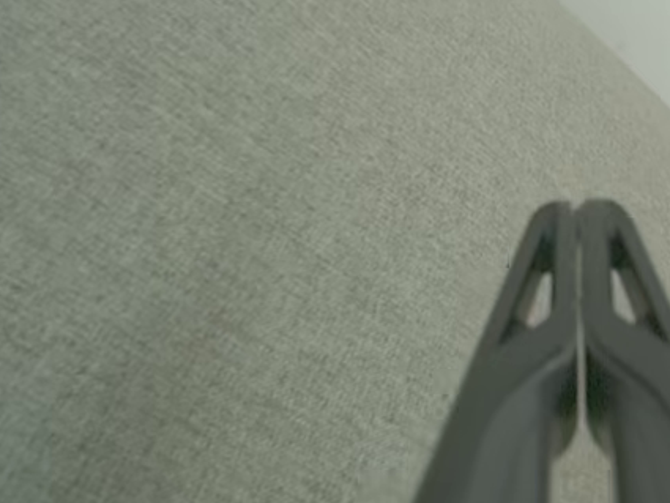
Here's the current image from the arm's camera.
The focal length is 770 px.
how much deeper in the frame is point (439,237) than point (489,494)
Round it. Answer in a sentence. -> Point (439,237) is 0.16 m farther back.
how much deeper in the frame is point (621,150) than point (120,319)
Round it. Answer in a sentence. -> Point (621,150) is 0.15 m farther back.
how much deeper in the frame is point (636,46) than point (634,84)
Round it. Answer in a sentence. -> Point (636,46) is 0.22 m farther back.
